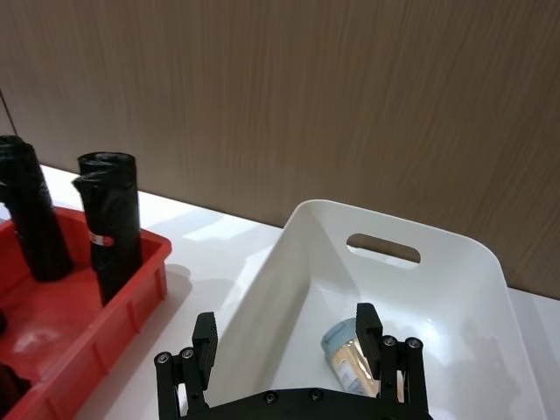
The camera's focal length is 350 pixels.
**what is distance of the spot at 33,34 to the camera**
462 mm

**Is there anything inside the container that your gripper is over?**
Yes, there is.

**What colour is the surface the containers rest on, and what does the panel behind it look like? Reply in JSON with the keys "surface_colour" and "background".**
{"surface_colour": "white", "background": "brown wood-grain panel"}

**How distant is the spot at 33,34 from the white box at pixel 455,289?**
613 mm

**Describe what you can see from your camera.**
A white bin with a handle slot sits on a white surface, holding a small container with a bluish-grey lid and a tan body. To the left is a red tray with black, plastic-wrapped cylindrical items standing in it. My black gripper fingers reach in from the bottom, and a brown wood-grain panel fills the background.

